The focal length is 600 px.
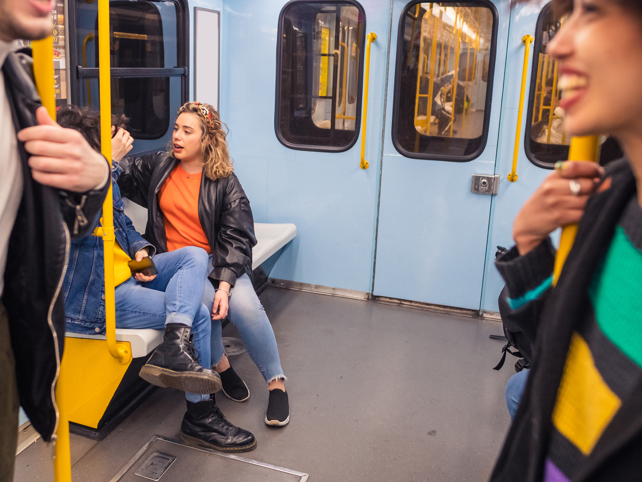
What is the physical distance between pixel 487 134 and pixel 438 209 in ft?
2.27

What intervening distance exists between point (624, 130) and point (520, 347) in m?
0.93

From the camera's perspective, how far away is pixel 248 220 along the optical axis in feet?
12.2

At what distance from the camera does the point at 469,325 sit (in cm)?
495

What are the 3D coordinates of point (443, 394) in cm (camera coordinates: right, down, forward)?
(73, 93, 387)

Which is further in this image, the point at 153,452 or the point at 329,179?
the point at 329,179

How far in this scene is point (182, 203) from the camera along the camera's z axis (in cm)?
364

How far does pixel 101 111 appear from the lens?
1.63 meters

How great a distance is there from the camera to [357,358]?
4229mm

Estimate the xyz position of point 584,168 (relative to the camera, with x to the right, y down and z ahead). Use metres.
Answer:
(0.52, -0.15, 1.25)

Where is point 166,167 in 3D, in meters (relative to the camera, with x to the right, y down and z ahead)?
(-0.96, -0.46, 3.63)

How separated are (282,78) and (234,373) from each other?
2595 millimetres

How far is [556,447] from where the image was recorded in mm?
1159

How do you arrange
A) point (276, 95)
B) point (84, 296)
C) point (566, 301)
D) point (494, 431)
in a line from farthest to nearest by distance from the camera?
1. point (276, 95)
2. point (494, 431)
3. point (84, 296)
4. point (566, 301)

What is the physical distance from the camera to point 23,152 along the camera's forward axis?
126cm

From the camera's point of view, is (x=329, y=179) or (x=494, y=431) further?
(x=329, y=179)

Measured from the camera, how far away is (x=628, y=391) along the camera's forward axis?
98cm

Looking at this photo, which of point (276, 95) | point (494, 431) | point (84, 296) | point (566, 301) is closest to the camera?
point (566, 301)

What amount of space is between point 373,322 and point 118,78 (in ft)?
8.66

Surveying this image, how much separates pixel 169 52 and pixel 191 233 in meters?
1.55

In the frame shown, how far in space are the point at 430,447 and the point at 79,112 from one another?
2489 millimetres

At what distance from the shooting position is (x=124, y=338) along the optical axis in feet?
9.42
